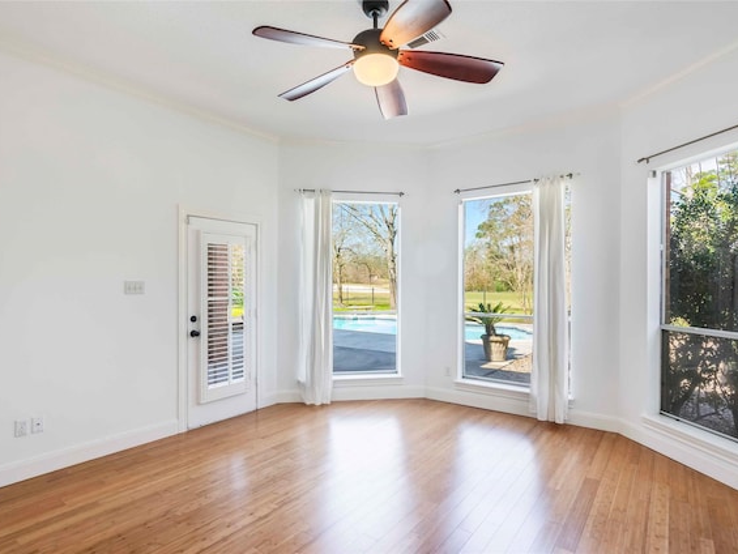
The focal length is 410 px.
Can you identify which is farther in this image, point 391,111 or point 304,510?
point 391,111

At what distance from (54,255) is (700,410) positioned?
5110mm

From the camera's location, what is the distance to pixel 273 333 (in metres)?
4.76

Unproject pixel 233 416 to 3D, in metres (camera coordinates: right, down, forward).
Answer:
(-1.43, 1.46, 4.30)

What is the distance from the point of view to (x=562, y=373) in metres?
4.09

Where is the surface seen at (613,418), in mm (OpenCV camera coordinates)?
(2287, 1330, 3958)

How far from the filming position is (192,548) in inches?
85.2

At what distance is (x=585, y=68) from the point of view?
3.20 m

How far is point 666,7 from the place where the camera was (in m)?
2.49

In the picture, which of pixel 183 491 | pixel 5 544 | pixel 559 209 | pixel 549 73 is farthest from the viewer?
pixel 559 209

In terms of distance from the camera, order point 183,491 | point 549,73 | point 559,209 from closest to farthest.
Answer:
point 183,491, point 549,73, point 559,209

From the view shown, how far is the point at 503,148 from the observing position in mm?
4579

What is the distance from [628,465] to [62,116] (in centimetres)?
508

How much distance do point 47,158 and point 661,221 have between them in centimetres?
498

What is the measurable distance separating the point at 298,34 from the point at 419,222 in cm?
313

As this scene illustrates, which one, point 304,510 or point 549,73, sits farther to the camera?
point 549,73

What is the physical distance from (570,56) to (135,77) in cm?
334

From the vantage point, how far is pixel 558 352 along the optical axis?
13.5 feet

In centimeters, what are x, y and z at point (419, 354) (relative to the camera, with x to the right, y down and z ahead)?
(61, 94, 504)

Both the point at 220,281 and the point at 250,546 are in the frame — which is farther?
the point at 220,281

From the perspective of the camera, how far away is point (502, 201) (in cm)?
469

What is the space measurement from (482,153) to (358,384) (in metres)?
3.02

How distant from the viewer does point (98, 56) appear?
117 inches
